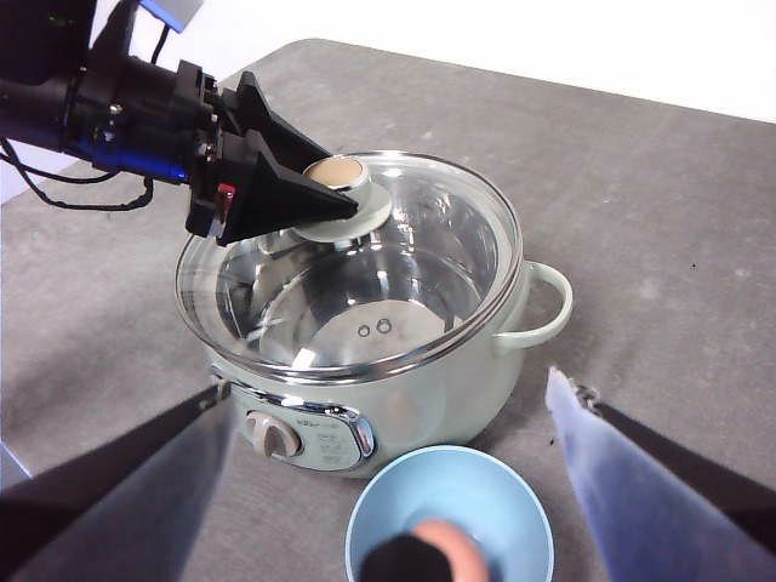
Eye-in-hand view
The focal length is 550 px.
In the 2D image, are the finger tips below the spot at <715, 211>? yes
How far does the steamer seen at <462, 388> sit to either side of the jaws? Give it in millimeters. right by 41 millimeters
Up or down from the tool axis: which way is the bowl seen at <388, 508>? down
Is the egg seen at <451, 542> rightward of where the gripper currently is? yes
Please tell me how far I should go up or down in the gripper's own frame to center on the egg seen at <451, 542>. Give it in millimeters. down by 191 millimeters
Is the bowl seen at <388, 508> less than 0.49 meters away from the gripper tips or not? yes
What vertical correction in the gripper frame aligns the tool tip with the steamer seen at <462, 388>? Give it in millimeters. down by 110 millimeters
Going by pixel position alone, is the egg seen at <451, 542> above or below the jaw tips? below
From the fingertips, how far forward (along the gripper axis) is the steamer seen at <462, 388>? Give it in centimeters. 18.1 centimeters
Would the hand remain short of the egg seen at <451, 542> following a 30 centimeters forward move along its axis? no
